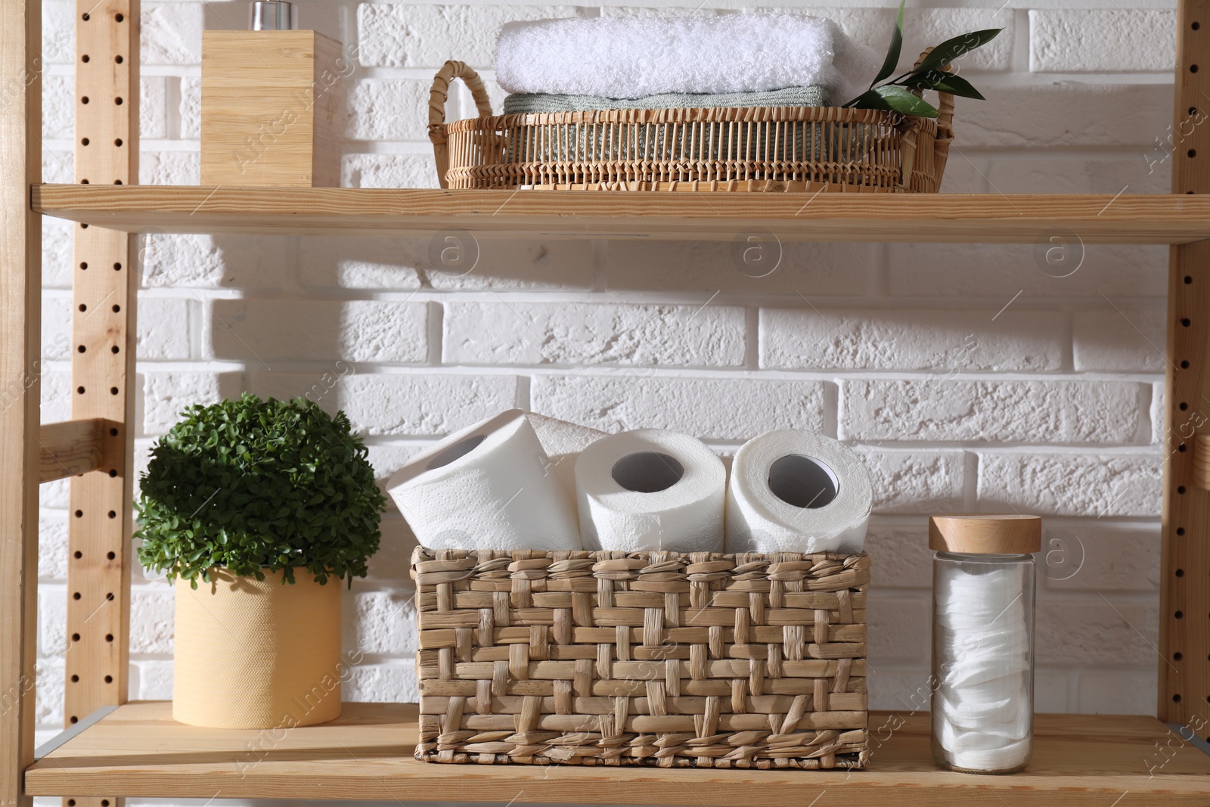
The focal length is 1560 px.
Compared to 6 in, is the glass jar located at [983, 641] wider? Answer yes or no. no
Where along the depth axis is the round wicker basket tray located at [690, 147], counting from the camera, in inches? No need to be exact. Around 41 in.
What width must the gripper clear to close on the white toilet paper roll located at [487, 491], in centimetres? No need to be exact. Probably around 9 cm.
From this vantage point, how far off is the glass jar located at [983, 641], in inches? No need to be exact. I'd say 41 in.
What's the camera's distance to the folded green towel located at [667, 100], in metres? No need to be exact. The depth is 1.06 m.
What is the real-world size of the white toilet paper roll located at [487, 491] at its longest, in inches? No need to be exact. That's around 5 in.
